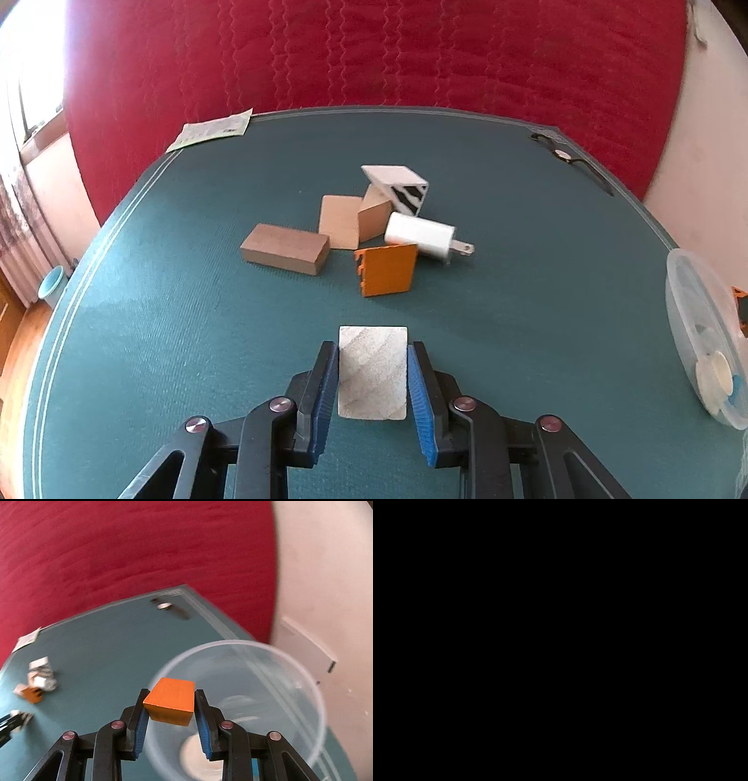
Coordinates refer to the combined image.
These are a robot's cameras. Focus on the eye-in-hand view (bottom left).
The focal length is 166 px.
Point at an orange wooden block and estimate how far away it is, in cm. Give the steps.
Location: (170, 701)
Edge pixels: (146, 697), (194, 704)
Size in pixels = √((194 - 146)² + (704 - 697)²) = 49 px
Physical size ≈ 3.2 cm
Depth = focal length · physical size / size in pixels = 166 · 3.2 / 49 = 10.8 cm
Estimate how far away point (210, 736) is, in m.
0.07
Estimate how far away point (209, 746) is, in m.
0.07
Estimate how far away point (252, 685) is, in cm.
21.9
